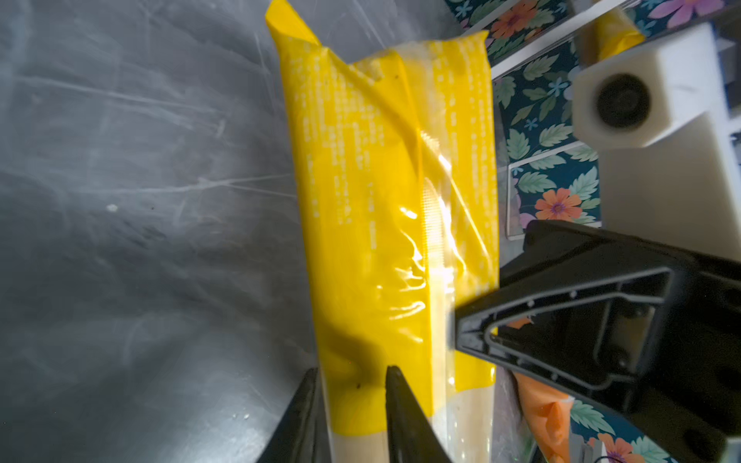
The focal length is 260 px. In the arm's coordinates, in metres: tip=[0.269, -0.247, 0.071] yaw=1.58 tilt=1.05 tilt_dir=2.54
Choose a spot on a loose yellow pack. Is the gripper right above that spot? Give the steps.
Loose yellow pack: pixel (361, 200)
Spot straight below the gripper: (345, 382)
Offset right in the image: about -0.011 m (as if seen from straight overhead; perspective puts the point's pixel right of the landing spot)
Offset up in the image: about 0.059 m
Image right, in the arm's axes = (cos(yaw), sin(yaw)) = (cos(1.58), sin(1.58)) = (-0.009, 1.000)
Image up, in the arm's axes = (-sin(yaw), cos(yaw)) = (-1.000, -0.009)
Move = offset right * image right + offset up * image up = -0.011 * (-0.009, 1.000) + 0.059 * (-1.000, -0.009) = (-0.059, -0.012) m
New position = tip + move = (0.269, -0.247) + (-0.059, -0.012) = (0.210, -0.259) m
Length of the move = sqrt((-0.059)^2 + (-0.012)^2) = 0.060 m
Lined up (within 0.02 m)? 0.060 >= 0.02, so no
